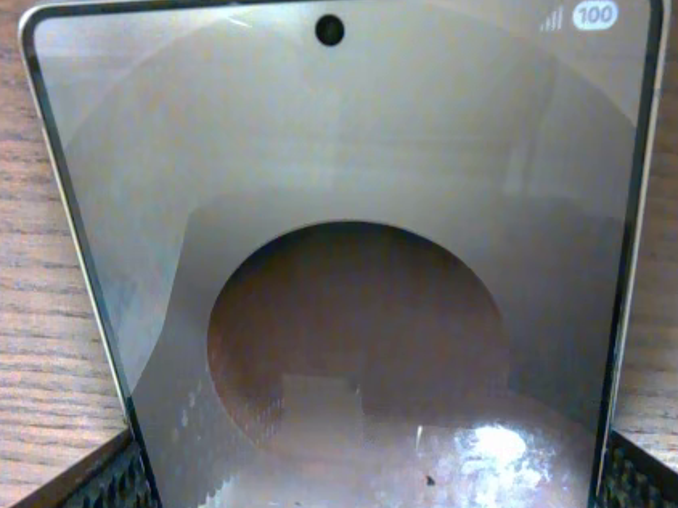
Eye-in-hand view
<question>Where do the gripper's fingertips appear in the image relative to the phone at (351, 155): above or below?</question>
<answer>below</answer>
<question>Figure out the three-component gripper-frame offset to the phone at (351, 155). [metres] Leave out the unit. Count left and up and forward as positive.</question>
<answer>[+0.004, +0.056, +0.001]</answer>
